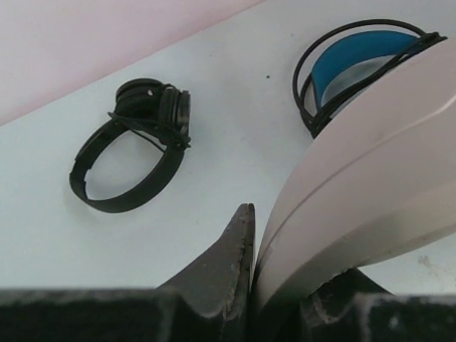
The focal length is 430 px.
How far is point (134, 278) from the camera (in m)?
0.479
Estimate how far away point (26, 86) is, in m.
0.613
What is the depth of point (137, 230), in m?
0.506
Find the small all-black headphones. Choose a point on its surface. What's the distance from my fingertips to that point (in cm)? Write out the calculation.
Where the fingertips would meet: pixel (274, 214), depth ≈ 14.9 cm
Small all-black headphones: pixel (152, 106), depth ≈ 51.4 cm
Ahead = object depth − fingertip depth = 51.4 − 14.9 = 36.5 cm
Right of the fingertips ≈ -15.1 cm
Down from the fingertips ≈ -8.5 cm
Distance = √(ahead² + right² + down²) = √(36.5² + (-15.1)² + (-8.5)²) = 40.4 cm
